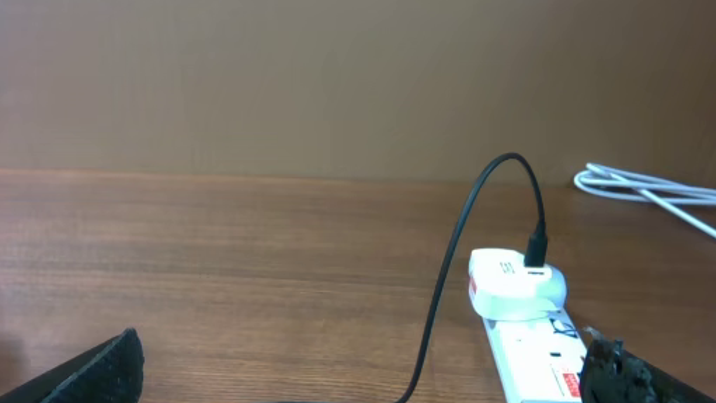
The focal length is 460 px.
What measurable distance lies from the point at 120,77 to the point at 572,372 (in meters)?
0.599

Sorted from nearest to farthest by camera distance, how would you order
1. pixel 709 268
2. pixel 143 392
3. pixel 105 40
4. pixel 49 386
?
pixel 49 386
pixel 143 392
pixel 709 268
pixel 105 40

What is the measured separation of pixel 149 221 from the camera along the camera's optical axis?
520 millimetres

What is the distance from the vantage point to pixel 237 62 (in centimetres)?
57.6

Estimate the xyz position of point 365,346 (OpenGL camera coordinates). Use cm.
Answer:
(0.6, -11.2, -35.6)

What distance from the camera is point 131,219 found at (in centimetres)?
52.3

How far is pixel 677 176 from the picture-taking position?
0.643m

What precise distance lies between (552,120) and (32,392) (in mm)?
638

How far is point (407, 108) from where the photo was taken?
0.602 metres

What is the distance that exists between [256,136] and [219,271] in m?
0.240

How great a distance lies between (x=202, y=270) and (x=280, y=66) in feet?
0.917

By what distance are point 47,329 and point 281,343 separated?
187 millimetres

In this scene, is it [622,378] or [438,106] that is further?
[438,106]

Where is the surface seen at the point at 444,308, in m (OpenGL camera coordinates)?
(0.076, -0.094, -0.401)

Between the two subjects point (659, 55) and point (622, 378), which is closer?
point (622, 378)

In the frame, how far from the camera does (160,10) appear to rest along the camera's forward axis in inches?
21.58

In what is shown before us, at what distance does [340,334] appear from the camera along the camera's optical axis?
366 mm

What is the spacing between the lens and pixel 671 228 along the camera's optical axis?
1.787ft

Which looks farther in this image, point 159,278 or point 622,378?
point 159,278

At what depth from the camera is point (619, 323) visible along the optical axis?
38.7cm

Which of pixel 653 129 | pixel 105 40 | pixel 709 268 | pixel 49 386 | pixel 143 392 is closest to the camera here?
pixel 49 386

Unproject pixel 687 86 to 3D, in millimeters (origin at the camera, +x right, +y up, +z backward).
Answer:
(432, 151, -585)

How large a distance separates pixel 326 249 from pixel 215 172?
253mm
